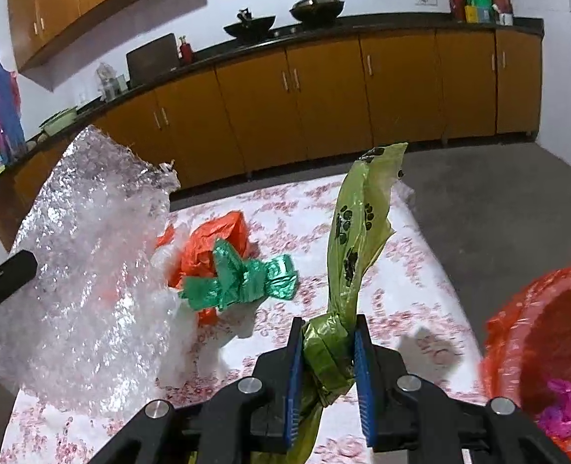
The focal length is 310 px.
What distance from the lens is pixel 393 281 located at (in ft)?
0.909

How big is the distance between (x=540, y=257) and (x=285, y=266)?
1013mm

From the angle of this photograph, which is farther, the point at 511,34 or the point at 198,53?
the point at 198,53

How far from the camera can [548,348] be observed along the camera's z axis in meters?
0.196

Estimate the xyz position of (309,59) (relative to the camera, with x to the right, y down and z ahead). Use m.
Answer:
(0.093, -0.872, 1.381)

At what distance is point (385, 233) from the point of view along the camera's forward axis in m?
0.119

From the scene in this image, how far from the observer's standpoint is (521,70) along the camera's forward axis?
1.218 metres

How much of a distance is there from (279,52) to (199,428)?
5.295 feet

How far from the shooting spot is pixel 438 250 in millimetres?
989

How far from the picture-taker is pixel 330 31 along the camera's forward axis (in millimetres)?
1292

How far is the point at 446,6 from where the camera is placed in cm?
148.5

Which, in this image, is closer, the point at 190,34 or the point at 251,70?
the point at 251,70

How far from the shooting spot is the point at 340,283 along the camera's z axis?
0.110m

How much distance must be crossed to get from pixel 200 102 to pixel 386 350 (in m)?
1.697

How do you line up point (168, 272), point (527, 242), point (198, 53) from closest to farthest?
point (168, 272), point (527, 242), point (198, 53)

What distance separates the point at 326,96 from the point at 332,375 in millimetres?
1592

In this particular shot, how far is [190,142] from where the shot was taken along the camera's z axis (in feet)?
5.451

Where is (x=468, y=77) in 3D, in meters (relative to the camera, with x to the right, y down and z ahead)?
(0.965, -0.880, 1.323)

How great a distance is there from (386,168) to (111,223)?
0.179m

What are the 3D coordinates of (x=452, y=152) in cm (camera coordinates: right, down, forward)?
(95.4, -48.2, 156.6)

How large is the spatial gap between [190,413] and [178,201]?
1.929 meters

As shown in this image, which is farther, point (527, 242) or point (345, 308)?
point (527, 242)

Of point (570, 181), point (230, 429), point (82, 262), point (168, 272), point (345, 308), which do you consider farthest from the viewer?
point (570, 181)
